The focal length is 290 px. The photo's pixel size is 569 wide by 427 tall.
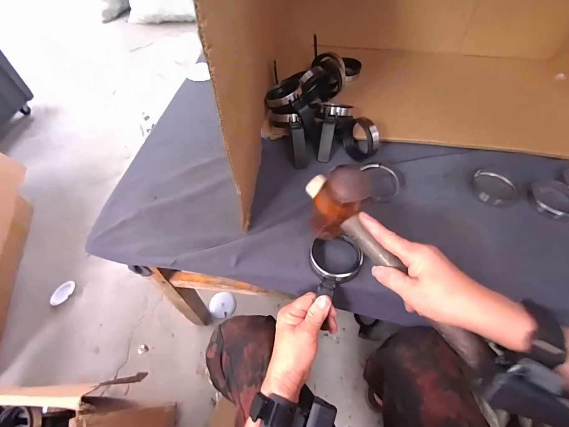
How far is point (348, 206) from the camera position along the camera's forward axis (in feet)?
1.125

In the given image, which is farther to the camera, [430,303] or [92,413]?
[92,413]

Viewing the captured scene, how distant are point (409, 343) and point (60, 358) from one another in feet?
2.927

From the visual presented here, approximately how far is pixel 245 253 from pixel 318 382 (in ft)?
1.690

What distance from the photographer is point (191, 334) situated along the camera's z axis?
81.4 cm

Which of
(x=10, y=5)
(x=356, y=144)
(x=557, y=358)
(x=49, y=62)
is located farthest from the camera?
(x=49, y=62)

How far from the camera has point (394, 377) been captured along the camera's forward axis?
41.4cm

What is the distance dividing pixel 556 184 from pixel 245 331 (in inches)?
21.11

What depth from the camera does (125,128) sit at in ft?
4.605

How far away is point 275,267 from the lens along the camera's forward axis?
1.349 feet

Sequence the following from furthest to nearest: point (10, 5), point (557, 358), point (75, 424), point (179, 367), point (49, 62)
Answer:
point (49, 62)
point (10, 5)
point (179, 367)
point (75, 424)
point (557, 358)

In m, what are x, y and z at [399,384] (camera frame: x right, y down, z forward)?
(0.164, 0.244, 0.408)

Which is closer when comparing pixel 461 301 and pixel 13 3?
pixel 461 301

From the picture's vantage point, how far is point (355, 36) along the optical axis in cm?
71.6

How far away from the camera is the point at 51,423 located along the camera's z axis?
0.539m

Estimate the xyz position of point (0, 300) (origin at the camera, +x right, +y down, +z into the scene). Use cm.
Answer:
(-74.4, 22.8, 75.0)

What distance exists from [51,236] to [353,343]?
3.610ft

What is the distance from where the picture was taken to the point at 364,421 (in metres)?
0.689

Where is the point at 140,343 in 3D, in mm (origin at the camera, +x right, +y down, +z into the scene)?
(-402, 361, 797)

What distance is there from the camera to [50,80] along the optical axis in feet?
4.680

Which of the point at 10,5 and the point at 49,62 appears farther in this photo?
the point at 49,62

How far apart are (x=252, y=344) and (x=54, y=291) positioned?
0.839 meters

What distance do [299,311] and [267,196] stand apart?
19.7cm
